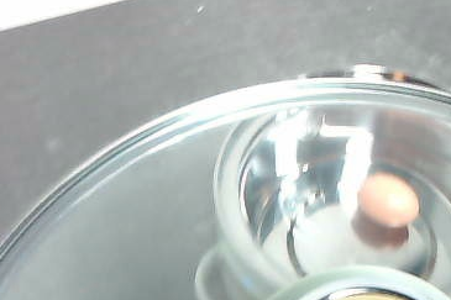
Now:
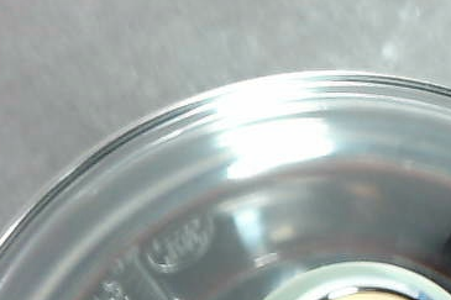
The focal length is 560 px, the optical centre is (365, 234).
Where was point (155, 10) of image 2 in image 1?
[290, 34]
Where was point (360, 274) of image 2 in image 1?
moved
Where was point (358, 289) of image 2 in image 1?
moved
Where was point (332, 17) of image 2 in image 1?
[391, 55]
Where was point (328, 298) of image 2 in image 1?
moved
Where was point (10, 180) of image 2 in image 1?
hidden
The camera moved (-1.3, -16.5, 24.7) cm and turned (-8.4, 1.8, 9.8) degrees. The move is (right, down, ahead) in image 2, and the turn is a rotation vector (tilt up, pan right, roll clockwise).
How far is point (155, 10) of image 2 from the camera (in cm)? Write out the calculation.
Same point in image 1: (290, 34)
Lens distortion: small
Corrected for the turn = (290, 34) rotated by (8.4, -1.8, -9.8) degrees = (224, -47)
Shift in x = 224 - 155 = 69 px
Pixels from centre = 224 - 365 = -141 px
Depth = (focal length × move right - pixels from centre × move ahead) / shift = (560 × (-1.3) - (-141) × 24.7) / 69 = (-728 - (-3482.7)) / 69 = 2754.7 / 69 = 39.9 cm
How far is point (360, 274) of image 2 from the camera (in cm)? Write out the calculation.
Same point in image 1: it moved, so can't triangulate
Depth ≈ 11.4 cm
